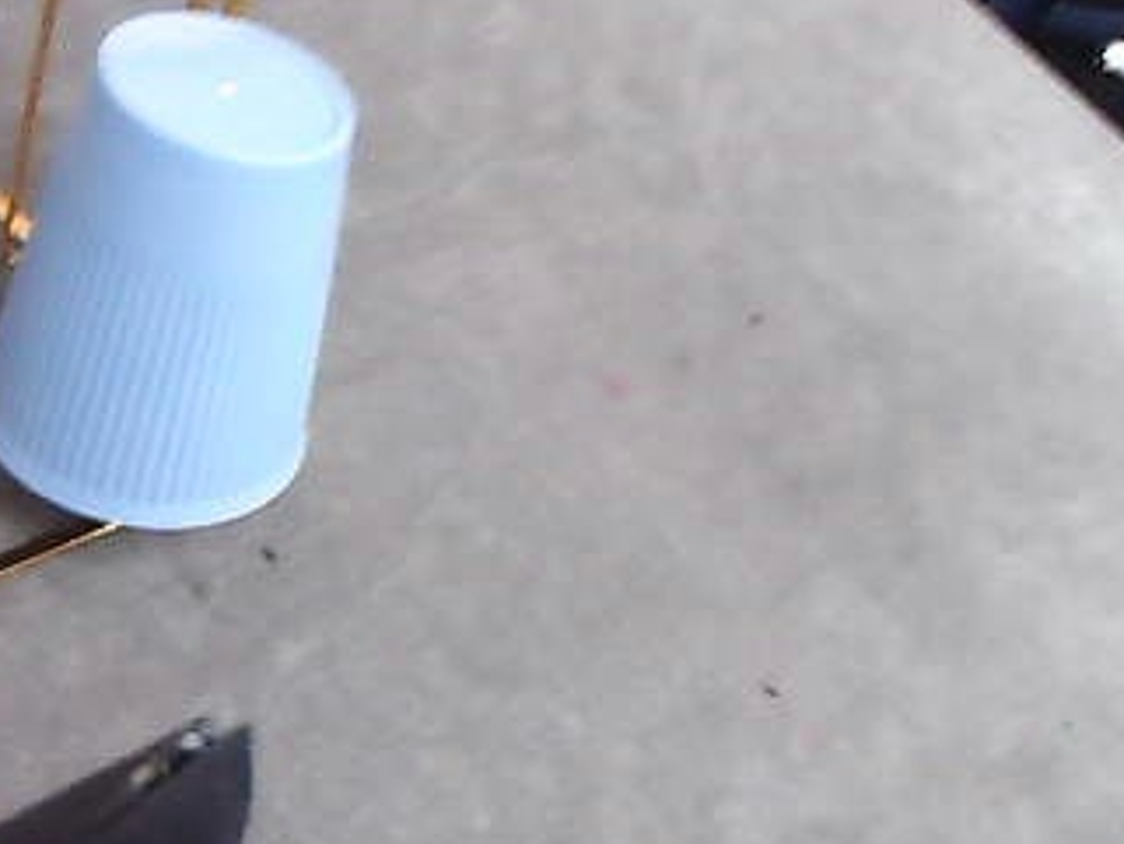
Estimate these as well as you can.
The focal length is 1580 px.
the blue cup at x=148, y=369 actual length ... 12.6 cm.
